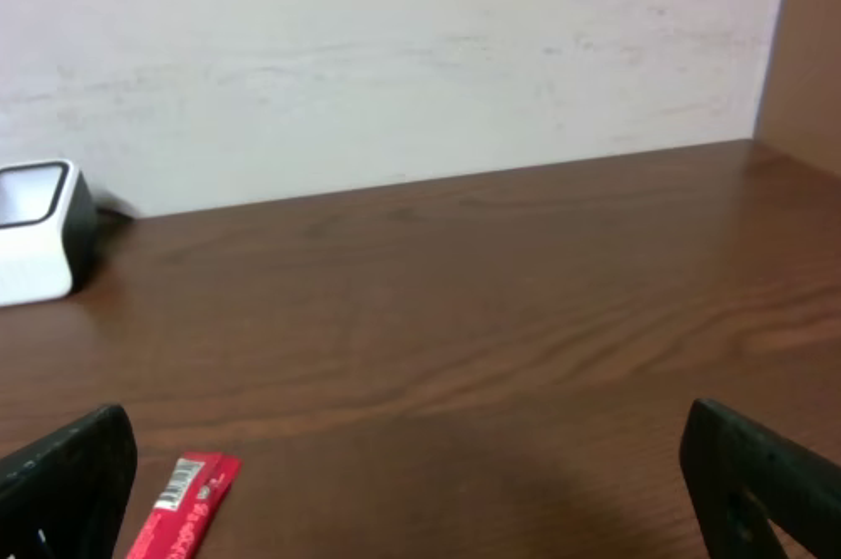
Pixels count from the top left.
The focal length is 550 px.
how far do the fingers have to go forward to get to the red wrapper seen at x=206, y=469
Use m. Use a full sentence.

In the gripper's forward direction, the gap from the tips to the red wrapper seen at x=206, y=469 measures 0.141 m.

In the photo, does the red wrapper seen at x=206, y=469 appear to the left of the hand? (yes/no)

yes

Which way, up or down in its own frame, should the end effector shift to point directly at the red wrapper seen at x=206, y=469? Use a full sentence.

For pointing at the red wrapper seen at x=206, y=469, the required vertical shift in the end effector's frame is down.

